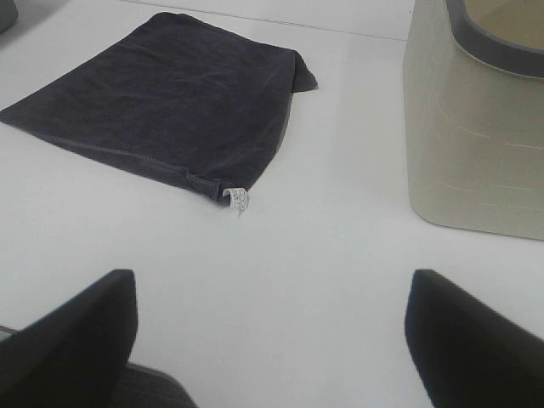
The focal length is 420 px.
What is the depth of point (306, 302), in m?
0.374
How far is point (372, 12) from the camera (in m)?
0.708
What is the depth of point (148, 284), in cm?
38.3
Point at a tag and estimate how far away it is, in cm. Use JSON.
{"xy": [238, 199], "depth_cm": 43.7}
